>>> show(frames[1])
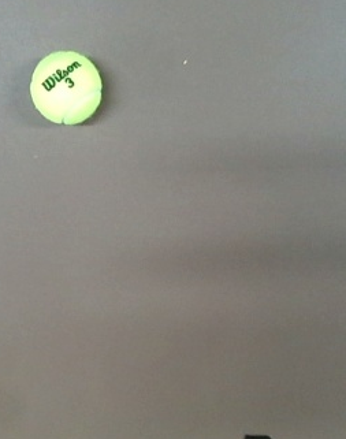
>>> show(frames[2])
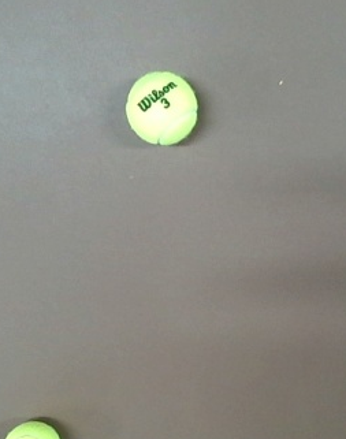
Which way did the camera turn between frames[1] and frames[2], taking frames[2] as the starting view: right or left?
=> right
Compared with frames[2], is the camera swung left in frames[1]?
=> no
